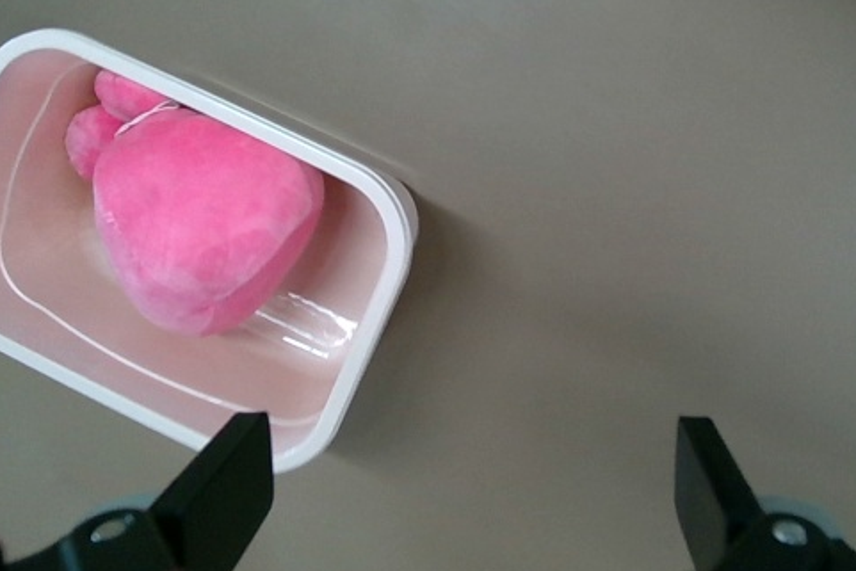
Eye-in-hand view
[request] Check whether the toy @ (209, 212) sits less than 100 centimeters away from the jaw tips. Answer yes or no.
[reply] Yes.
